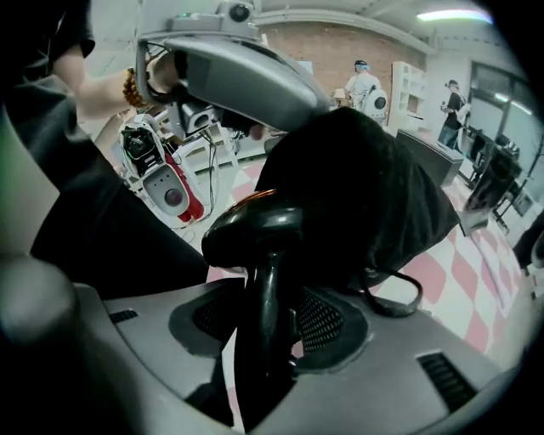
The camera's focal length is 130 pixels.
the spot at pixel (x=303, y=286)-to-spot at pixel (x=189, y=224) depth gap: 150.4 cm
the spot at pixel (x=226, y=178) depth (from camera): 213.4 cm
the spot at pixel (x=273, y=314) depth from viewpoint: 7.3 cm
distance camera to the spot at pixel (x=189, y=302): 5.1 cm
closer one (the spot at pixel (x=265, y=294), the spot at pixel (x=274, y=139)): The spot at pixel (x=265, y=294)
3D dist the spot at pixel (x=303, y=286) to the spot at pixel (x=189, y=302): 6.8 cm
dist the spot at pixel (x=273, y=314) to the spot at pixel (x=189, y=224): 186.5 cm
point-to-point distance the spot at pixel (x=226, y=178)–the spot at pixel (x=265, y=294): 230.3 cm
